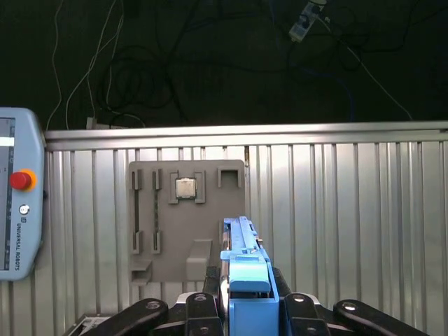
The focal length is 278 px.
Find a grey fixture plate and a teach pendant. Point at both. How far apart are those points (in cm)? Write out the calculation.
Grey fixture plate: at (185, 224), depth ≈ 49.4 cm
Teach pendant: at (17, 224), depth ≈ 46.6 cm
Difference in the image plane ≈ 28.3 cm
Depth difference = 49.4 - 46.6 = 2.8 cm
Straight-line distance = √(difference in the image plane² + depth difference²) = √(28.3² + 2.8²) = 28.4 cm
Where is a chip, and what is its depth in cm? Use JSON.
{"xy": [184, 187], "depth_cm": 48.4}
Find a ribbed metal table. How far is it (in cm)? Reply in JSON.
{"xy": [350, 210], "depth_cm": 50.8}
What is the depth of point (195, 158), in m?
0.504
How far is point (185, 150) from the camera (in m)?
0.505
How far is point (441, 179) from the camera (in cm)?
51.0
